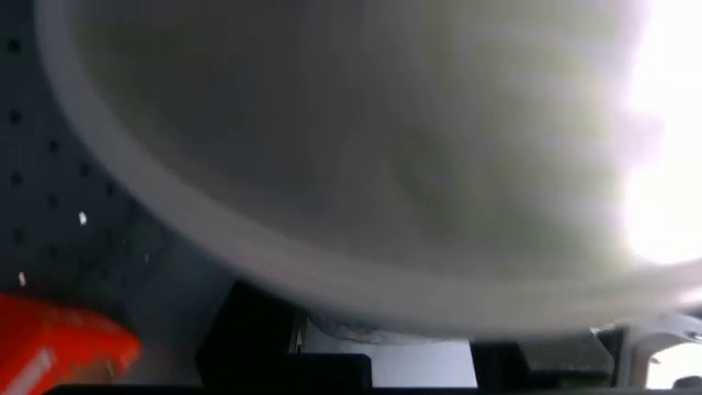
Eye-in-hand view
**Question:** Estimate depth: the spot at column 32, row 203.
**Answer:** 20.6 centimetres

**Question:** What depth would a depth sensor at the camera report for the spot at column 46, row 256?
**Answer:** 22.5 centimetres

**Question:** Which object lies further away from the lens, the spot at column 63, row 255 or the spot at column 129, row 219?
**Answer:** the spot at column 129, row 219

